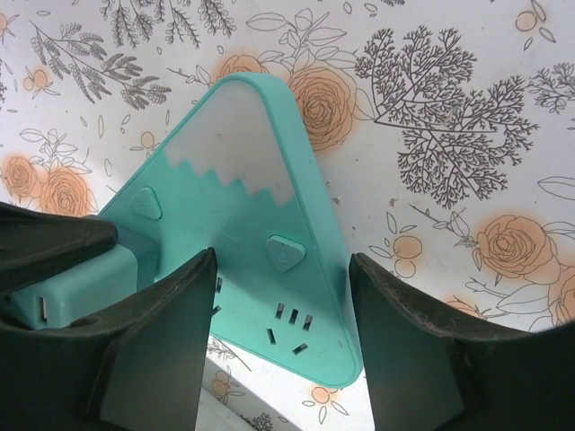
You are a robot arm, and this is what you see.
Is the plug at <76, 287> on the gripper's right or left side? Left
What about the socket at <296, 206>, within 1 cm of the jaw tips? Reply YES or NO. NO
